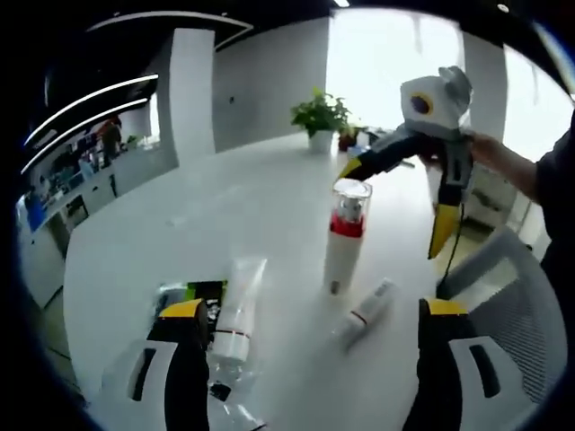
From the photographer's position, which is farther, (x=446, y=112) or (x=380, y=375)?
(x=380, y=375)

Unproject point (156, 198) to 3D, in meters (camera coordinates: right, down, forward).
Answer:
(-0.537, -0.080, 0.529)

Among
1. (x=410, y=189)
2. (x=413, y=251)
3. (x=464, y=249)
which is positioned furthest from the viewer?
(x=464, y=249)

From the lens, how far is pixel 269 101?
7.642 ft

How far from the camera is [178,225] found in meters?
0.398

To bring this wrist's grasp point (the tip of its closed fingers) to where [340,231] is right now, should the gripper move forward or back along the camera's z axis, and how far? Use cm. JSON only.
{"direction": "forward", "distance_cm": 6.9}

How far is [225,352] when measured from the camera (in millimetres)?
157

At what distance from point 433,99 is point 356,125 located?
3.438 ft

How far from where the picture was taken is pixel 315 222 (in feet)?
1.391

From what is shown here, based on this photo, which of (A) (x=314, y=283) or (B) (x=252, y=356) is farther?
(A) (x=314, y=283)

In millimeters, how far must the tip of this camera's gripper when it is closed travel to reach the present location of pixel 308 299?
148

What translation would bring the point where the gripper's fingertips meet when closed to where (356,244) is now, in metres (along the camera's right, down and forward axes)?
(0.056, -0.025, 0.071)

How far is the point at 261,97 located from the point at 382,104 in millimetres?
1688

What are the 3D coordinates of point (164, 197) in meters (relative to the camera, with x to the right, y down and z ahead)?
(-0.494, -0.081, 0.531)

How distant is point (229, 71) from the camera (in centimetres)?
211.0

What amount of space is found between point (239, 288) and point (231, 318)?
51 millimetres

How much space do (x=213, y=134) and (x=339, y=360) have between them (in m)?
3.097

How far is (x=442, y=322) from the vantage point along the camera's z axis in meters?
0.064

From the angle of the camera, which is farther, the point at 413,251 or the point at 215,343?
the point at 413,251

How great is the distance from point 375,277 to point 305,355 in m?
0.171

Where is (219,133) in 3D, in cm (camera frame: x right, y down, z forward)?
(-141.0, -143.9, 266.2)

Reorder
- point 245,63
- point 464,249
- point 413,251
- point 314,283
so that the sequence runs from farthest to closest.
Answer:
point 245,63 → point 464,249 → point 413,251 → point 314,283

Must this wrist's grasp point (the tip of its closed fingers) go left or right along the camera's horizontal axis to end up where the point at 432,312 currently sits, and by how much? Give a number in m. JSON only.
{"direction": "right", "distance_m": 0.069}

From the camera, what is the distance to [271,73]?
2073mm

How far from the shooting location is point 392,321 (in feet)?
0.723

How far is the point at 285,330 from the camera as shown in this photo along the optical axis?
214 millimetres

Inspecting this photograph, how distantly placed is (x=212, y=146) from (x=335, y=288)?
294.2 centimetres
